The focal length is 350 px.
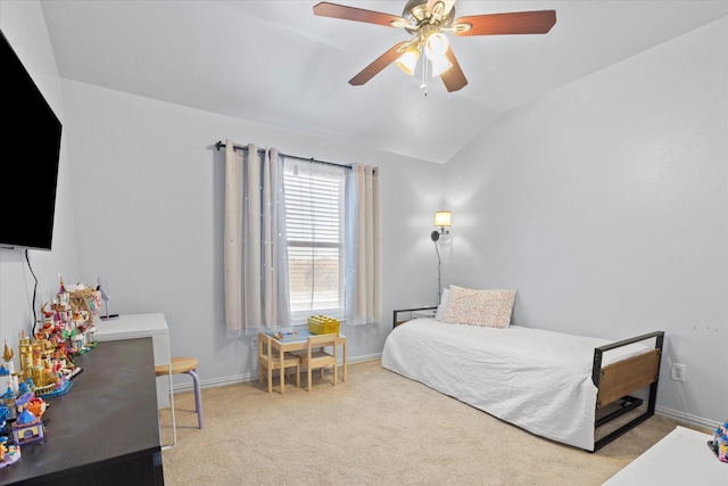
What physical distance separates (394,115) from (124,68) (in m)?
2.26

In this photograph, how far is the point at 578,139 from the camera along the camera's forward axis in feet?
10.3

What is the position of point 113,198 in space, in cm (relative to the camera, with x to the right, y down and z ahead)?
(-188, -33, 263)

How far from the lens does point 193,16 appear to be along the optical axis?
7.55ft

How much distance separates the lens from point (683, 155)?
2543 millimetres

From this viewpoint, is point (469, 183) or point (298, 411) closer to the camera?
point (298, 411)

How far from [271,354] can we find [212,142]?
187 centimetres

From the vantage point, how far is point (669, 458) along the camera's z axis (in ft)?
4.68

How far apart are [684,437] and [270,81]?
3354 millimetres

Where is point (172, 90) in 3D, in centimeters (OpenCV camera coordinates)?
(-150, -119, 274)

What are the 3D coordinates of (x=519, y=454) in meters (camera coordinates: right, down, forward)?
(0.92, 1.26, 2.09)

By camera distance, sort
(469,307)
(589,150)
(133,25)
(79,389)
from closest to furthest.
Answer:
(79,389)
(133,25)
(589,150)
(469,307)

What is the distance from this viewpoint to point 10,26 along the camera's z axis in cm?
144

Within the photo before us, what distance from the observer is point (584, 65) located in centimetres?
293

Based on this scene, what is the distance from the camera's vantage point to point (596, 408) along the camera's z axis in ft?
6.79

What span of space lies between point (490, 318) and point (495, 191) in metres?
1.37

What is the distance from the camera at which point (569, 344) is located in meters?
2.73

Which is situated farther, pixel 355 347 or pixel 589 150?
pixel 355 347

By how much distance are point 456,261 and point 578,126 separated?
187 cm

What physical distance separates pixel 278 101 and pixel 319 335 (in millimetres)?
2081

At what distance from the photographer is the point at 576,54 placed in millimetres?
2801

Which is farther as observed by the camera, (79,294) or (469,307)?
(469,307)

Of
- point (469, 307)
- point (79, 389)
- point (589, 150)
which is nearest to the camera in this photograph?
point (79, 389)
